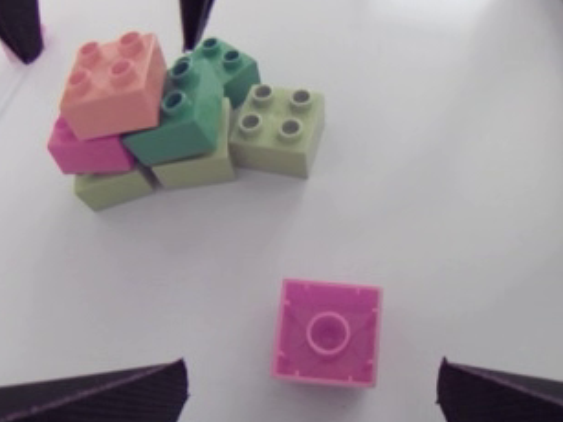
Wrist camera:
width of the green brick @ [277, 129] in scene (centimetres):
3.3
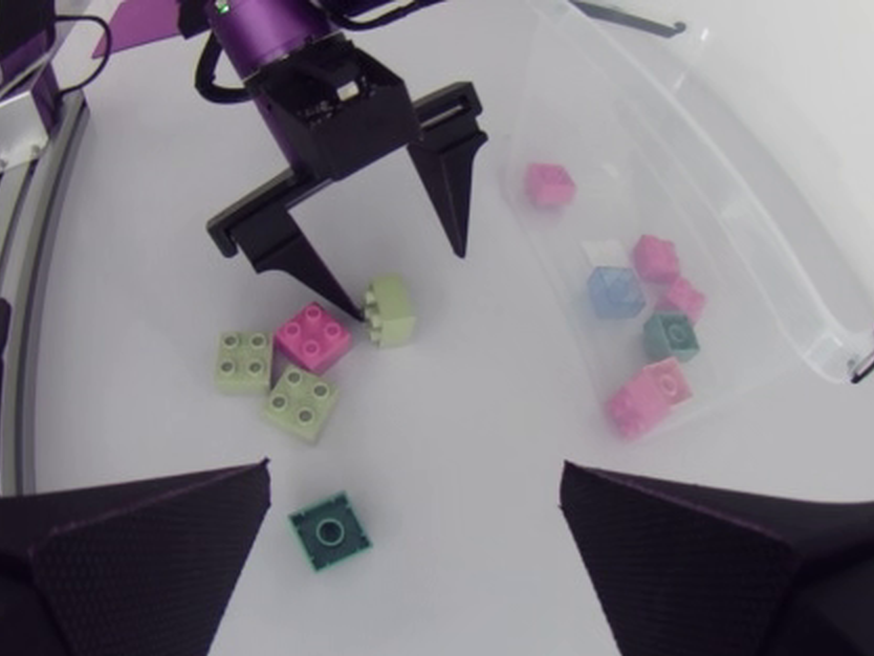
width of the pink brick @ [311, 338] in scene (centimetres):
3.5
